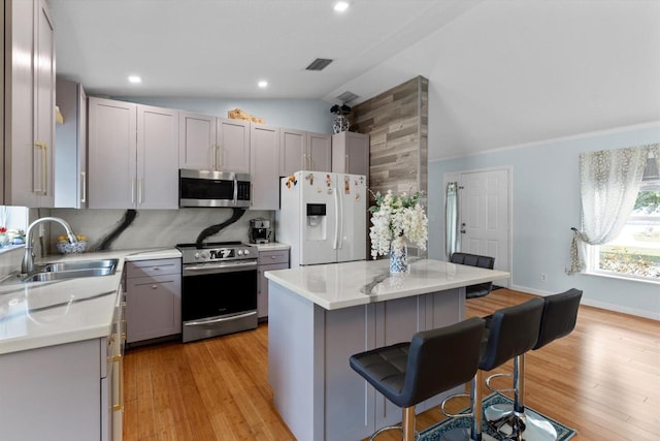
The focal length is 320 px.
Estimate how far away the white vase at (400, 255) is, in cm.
212.7
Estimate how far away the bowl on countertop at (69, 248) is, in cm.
309.8
